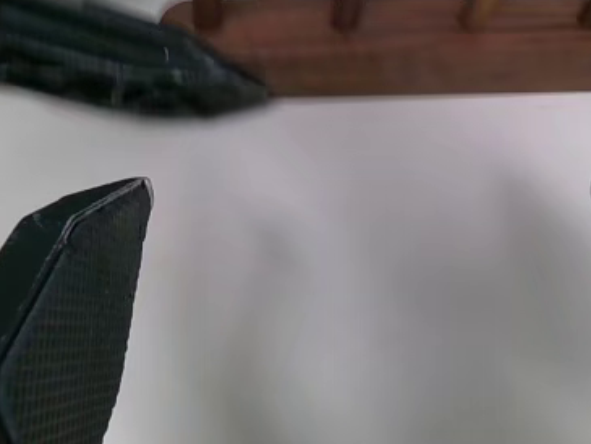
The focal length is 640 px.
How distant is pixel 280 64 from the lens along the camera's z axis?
170mm

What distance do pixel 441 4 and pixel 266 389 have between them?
114mm

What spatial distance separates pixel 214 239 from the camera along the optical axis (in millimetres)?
156

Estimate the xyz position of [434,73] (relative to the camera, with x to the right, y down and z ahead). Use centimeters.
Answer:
(4.0, -4.2, 17.8)

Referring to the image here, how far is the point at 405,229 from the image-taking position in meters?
0.162

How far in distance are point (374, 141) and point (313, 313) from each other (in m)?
0.053

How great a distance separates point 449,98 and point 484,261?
54 mm

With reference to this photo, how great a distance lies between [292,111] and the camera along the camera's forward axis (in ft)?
0.582

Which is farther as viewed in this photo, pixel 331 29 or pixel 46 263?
pixel 331 29

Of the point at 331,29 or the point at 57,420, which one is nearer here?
the point at 57,420

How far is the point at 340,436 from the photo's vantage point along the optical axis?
139 mm

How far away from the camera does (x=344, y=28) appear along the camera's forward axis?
16.9 cm

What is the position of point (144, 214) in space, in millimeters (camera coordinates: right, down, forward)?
(-24, -1, 102)

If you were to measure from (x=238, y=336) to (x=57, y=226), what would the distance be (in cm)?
7.7

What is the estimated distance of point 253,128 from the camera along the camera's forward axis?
17.2 cm

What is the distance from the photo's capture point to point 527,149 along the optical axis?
0.581ft

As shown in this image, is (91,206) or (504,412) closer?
(91,206)

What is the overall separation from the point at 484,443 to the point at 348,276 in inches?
1.83

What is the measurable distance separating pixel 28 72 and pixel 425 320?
11.4cm

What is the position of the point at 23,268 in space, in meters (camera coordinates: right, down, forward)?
(-0.029, 0.005, 0.070)

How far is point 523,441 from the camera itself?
134 mm
